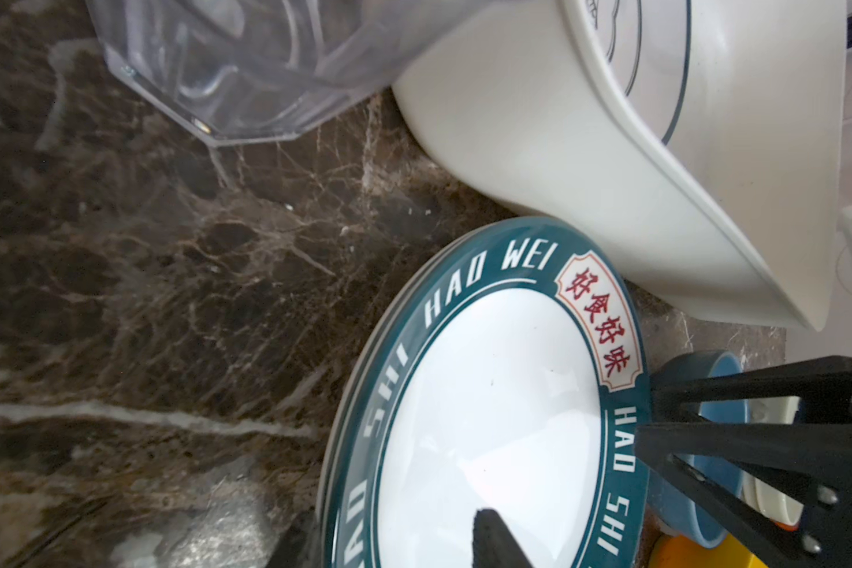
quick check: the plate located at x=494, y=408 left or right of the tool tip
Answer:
Right.
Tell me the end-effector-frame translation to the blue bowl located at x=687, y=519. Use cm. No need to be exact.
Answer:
17 cm to the right, then 11 cm down, then 9 cm forward.
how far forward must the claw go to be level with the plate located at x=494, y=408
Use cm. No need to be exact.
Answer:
Approximately 7 cm.
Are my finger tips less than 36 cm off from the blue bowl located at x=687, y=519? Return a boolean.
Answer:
True
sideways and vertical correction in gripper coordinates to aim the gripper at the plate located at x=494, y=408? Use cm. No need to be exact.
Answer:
4 cm to the right, then 2 cm down.
